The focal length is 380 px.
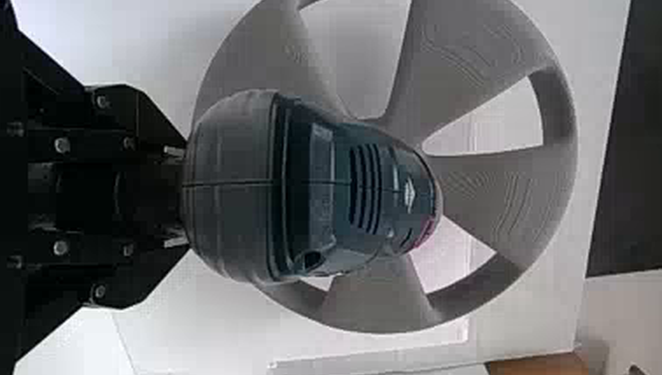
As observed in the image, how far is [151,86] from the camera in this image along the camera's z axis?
13.56 inches

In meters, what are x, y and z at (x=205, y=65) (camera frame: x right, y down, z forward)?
(-0.111, -0.108, 0.339)

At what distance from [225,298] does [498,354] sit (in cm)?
109.3

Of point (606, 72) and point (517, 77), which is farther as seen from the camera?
point (606, 72)

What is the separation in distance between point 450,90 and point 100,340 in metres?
0.415

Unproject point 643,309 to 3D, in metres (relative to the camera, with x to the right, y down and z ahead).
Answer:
(1.065, 0.415, 1.236)

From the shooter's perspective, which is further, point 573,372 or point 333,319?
point 573,372

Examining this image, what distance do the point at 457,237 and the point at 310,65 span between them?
0.241 meters

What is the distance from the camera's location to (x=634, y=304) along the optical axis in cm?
122.7

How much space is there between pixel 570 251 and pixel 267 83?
1128 mm

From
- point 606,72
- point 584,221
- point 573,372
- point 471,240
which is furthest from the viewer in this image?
point 573,372

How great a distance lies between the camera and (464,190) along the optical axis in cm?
28.2

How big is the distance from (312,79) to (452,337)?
0.347 meters

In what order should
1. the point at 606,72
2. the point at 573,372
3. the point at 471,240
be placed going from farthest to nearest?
the point at 573,372, the point at 606,72, the point at 471,240

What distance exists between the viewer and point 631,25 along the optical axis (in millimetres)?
907

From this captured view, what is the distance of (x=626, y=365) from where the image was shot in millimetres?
1319

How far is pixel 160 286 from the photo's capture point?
15.79 inches

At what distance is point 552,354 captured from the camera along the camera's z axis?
3.947ft

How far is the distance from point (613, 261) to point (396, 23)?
48.73 inches

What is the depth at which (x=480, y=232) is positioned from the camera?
0.285 metres

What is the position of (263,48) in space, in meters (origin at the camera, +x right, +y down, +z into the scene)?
(-0.045, -0.093, 0.256)

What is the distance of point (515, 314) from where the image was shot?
1.133 meters

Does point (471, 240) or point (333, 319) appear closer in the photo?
point (333, 319)
